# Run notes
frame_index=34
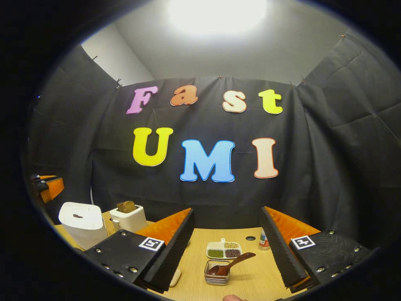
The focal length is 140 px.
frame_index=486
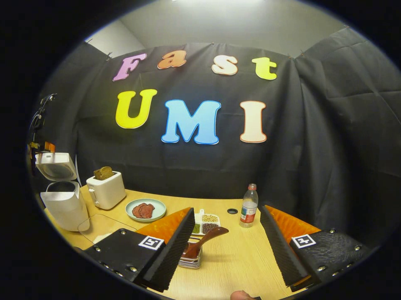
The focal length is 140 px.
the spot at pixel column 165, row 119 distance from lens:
82.6 centimeters
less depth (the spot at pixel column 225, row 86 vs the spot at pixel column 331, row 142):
the spot at pixel column 331, row 142
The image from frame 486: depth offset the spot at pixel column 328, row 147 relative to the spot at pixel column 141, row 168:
-39.4 centimeters
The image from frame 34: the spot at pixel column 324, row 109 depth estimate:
54.7 centimeters
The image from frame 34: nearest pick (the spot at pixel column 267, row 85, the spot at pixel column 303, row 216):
the spot at pixel column 303, row 216
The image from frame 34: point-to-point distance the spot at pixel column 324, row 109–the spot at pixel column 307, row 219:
83.9 centimeters
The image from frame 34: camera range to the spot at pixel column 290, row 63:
157.1 centimeters
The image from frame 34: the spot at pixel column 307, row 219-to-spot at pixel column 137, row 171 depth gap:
40.7 centimeters
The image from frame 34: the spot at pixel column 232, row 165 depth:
85.7 centimeters
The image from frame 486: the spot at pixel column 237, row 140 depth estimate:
78.2 centimeters
